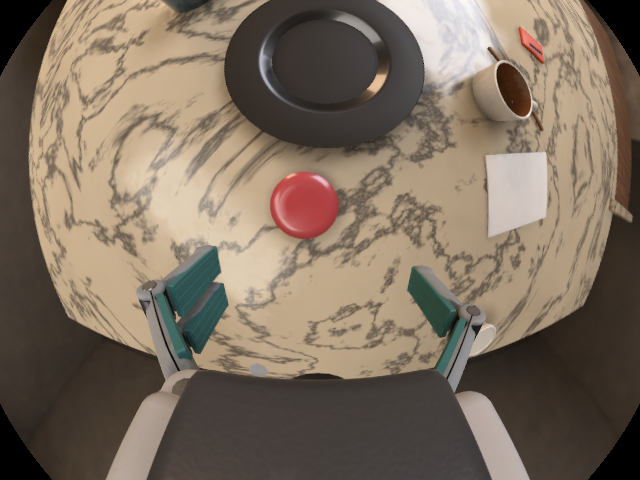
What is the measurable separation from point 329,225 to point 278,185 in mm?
77

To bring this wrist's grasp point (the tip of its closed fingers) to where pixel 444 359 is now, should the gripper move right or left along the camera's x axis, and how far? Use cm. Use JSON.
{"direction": "right", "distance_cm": 4.6}

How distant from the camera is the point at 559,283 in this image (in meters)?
0.328

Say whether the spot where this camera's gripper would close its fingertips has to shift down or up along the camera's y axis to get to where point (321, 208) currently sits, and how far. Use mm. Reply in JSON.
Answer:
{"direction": "up", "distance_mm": 61}

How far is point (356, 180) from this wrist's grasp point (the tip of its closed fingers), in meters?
0.159

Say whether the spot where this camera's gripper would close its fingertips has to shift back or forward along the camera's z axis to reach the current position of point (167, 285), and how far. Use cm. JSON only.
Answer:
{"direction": "back", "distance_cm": 4.9}

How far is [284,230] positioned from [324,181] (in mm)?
76

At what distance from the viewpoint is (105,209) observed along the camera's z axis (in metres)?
0.248

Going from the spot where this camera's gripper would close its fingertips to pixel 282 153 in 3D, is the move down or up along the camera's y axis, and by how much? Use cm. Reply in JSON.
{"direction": "up", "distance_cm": 12.6}

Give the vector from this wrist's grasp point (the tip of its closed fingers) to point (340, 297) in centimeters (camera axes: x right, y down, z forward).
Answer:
(3.2, 5.8, 17.3)

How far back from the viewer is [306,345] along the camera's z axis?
1.105 ft

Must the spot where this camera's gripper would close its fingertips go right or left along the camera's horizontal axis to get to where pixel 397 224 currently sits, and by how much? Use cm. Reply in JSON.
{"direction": "right", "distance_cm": 10.3}

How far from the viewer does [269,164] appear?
0.791 ft

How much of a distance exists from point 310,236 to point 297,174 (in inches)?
2.99

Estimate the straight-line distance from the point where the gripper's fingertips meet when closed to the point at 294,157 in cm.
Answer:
16.5

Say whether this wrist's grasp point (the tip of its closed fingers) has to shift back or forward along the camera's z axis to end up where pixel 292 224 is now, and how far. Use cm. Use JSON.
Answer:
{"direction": "forward", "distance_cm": 12.5}

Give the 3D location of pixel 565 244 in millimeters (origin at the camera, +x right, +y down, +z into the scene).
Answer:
(615, 11, 288)

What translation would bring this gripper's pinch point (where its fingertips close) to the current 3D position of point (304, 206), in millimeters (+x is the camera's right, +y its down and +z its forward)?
(-16, -63, 118)

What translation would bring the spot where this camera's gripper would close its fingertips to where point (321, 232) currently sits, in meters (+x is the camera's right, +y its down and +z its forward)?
(0.004, -0.034, 0.132)

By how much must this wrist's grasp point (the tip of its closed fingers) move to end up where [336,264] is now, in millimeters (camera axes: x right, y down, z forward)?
(24, 8, 155)
